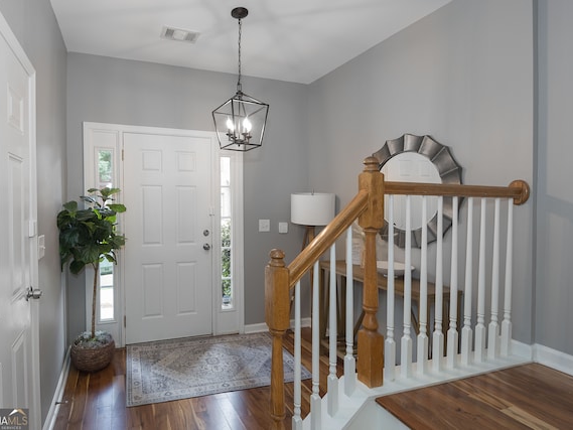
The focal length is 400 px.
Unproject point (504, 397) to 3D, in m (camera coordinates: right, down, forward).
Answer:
(0.98, 0.82, 1.78)

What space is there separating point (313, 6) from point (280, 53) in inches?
35.1

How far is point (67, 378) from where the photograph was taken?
3112mm

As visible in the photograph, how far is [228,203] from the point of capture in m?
4.20

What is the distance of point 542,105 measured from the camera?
2160mm

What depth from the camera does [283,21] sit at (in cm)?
300

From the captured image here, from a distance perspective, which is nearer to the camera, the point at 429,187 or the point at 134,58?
the point at 429,187

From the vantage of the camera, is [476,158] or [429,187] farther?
[476,158]

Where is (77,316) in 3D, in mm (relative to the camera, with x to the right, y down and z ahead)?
(-1907, 926, 3600)

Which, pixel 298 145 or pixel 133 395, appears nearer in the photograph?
pixel 133 395

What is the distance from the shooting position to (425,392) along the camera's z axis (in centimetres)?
183

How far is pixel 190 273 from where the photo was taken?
405 centimetres

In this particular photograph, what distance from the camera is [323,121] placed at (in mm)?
4222

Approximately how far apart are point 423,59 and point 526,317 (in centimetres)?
188

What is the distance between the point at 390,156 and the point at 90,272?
2.87 m

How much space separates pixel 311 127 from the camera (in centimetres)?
444

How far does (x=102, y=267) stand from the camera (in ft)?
12.3

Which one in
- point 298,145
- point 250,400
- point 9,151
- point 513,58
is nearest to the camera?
point 9,151

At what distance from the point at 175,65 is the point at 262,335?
289 cm

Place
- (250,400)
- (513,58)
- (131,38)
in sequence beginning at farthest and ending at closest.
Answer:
(131,38) → (250,400) → (513,58)

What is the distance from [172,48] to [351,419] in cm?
325

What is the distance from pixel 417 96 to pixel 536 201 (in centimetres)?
121

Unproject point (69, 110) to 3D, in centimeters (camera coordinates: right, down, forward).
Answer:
(-196, -95, 357)
